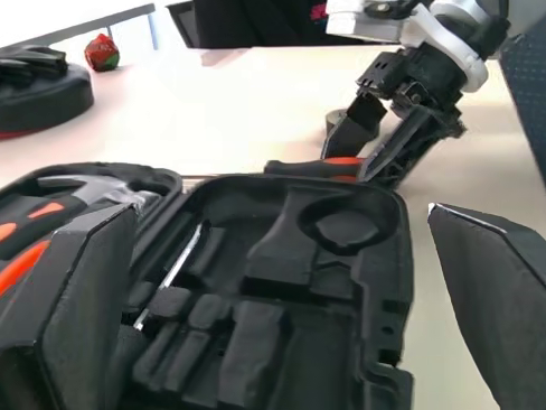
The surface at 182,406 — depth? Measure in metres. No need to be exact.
Close to 0.18 m.

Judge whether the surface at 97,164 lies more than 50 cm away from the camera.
No.

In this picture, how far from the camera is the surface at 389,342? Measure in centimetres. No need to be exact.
Estimated at 18 cm.

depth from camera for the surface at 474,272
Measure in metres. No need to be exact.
It's roughly 0.09 m from the lens.

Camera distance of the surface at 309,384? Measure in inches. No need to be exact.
The camera is 7 in from the surface at 309,384.

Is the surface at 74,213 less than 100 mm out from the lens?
No.

